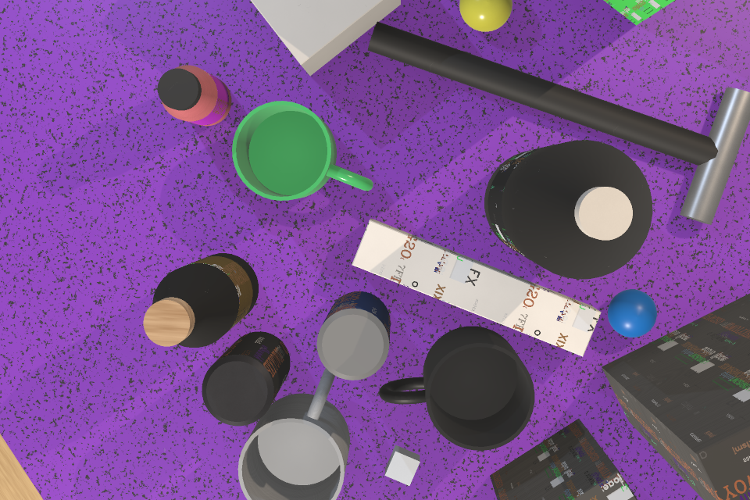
65 centimetres: is the hammer at (x=590, y=112) farther than that from the camera? Answer yes or no. Yes
What's the camera's distance to the box at (x=476, y=287)? 89.0 centimetres
Determine whether the ball at (x=632, y=313) is located at a distance greater than 200 centimetres from the camera. Answer yes or no. No
How far away does point (x=137, y=326) sit from the point where this was shot? 94.3 centimetres
How far apart are the hammer at (x=590, y=112) and the ball at (x=632, y=313) in real space, point to point? 16.7 centimetres
Depth estimate for the mug at (x=470, y=389), please. 93.6 centimetres
Give an estimate of the distance between the mug at (x=470, y=389) and the box at (x=476, y=287). 10.0 centimetres
